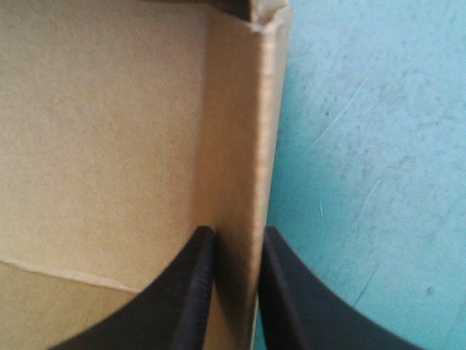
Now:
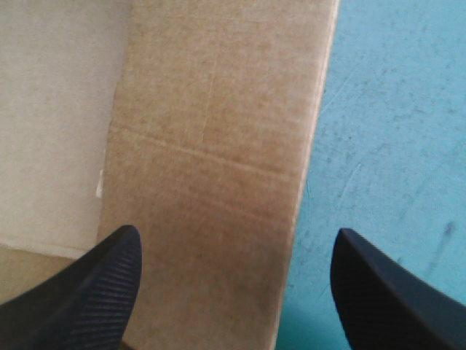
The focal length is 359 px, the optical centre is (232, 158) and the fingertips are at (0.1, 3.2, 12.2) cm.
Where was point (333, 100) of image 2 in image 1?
[346, 109]
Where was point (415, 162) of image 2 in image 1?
[445, 176]
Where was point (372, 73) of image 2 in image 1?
[390, 76]
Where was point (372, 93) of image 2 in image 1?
[391, 99]
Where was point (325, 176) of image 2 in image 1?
[339, 194]
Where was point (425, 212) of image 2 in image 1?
[459, 235]
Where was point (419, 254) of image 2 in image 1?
[454, 284]
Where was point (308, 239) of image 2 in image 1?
[322, 264]
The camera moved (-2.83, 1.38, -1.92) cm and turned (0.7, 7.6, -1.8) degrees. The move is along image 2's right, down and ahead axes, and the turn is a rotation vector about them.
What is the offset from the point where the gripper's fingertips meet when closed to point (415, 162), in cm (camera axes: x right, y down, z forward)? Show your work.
Same point in image 1: (445, 176)
Lens distortion: small
Without the rotation = (445, 176) rotated by (-0.7, -7.6, 1.8) degrees = (384, 185)
Disparity in x = 384 - 415 = -31 px
Pixels from centre = 384 - 232 = 152 px
Depth = (focal length * move right - pixels from centre * move ahead) / disparity = (359 * (-2.83) - 152 * (-1.92)) / (-31) = (-1015.97 - (-291.84)) / (-31) = -724.13 / (-31) = 23.4 cm
Right of the camera = (x - centre x) * depth / focal length = (415 - 232) * 23.4 / 359 = 11.9 cm
Down from the camera = (y - centre y) * depth / focal length = (162 - 158) * 23.4 / 359 = 0.3 cm
Offset = (right, down, depth) - fingertips = (11.9, 0.3, 23.4) - (0.1, 3.2, 12.2) = (11.8, -2.9, 11.2) cm
Between the fingers? no
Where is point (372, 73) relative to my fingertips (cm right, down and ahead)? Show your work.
Same point in image 1: (390, 76)
Lens distortion: small
Without the rotation = (390, 76) rotated by (-0.7, -7.6, 1.8) degrees = (338, 88)
Disparity in x = 338 - 372 = -34 px
Pixels from centre = 338 - 232 = 106 px
Depth = (focal length * move right - pixels from centre * move ahead) / disparity = (359 * (-2.83) - 106 * (-1.92)) / (-34) = (-1015.97 - (-203.52)) / (-34) = -812.45 / (-34) = 23.9 cm
Right of the camera = (x - centre x) * depth / focal length = (372 - 232) * 23.9 / 359 = 9.3 cm
Down from the camera = (y - centre y) * depth / focal length = (73 - 158) * 23.9 / 359 = -5.7 cm
Offset = (right, down, depth) - fingertips = (9.3, -5.7, 23.9) - (0.1, 3.2, 12.2) = (9.2, -8.9, 11.7) cm
Between the fingers? no
